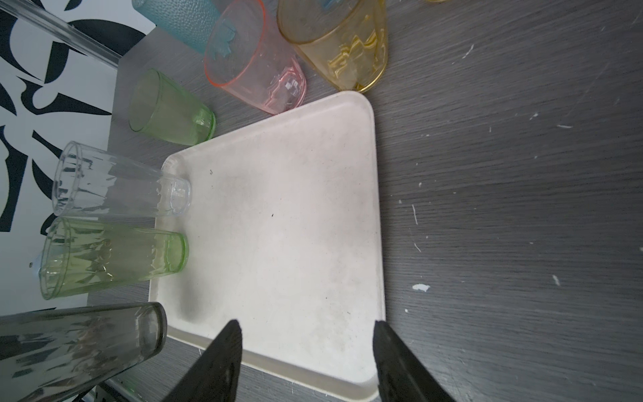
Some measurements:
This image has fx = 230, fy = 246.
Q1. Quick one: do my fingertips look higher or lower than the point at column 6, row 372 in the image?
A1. higher

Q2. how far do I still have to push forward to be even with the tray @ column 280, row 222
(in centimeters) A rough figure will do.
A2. about 16 cm

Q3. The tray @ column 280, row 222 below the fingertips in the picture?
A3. no

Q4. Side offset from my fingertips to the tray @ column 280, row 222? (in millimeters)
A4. left 40 mm

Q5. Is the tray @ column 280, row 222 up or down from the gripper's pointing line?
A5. down

